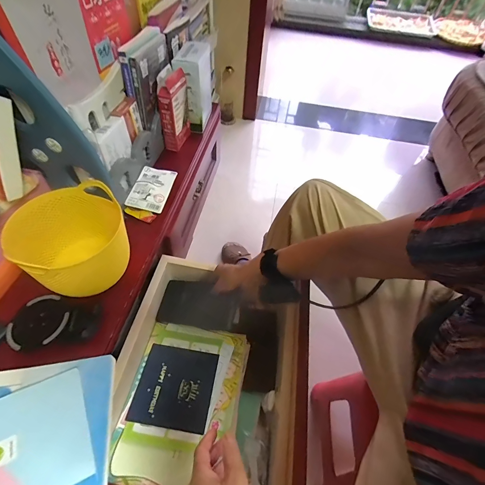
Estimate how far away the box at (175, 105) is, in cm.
76.0
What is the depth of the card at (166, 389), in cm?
57.8
